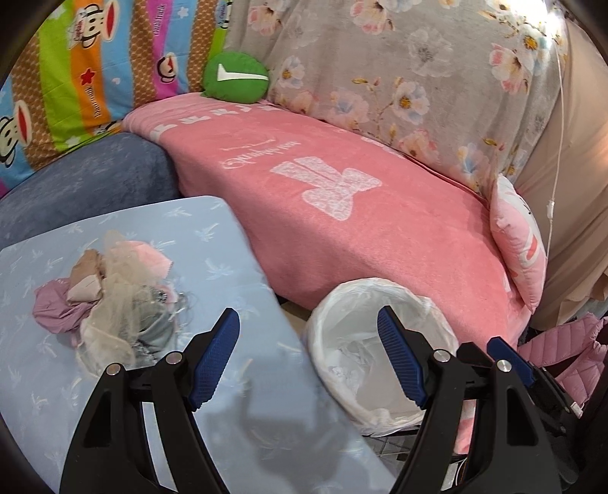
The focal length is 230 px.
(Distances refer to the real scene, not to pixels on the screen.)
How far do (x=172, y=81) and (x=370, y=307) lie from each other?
118.2 centimetres

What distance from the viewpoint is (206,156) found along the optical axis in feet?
1.694

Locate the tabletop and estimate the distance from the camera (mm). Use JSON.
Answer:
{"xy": [243, 436], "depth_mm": 190}

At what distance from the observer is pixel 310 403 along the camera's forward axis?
0.239 metres

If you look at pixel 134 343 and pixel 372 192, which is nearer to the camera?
pixel 134 343

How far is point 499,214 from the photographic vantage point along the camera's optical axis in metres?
0.489

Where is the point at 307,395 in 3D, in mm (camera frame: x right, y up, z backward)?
(-2, -179, -246)

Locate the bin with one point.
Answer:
(326, 323)

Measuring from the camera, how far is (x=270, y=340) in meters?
0.289

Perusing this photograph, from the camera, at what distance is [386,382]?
0.431 m

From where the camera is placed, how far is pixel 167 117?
657 millimetres

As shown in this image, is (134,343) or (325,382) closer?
(134,343)

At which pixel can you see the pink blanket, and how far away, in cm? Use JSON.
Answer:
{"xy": [342, 212], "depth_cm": 46.2}

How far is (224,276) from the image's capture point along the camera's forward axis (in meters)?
0.342

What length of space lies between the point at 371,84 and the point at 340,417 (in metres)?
1.040

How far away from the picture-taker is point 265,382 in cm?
24.7

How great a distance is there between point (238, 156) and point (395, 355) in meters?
0.559

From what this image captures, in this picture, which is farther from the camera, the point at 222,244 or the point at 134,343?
the point at 222,244

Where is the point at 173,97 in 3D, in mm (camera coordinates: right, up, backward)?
(-631, 703, -785)

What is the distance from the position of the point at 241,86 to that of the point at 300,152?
674 mm
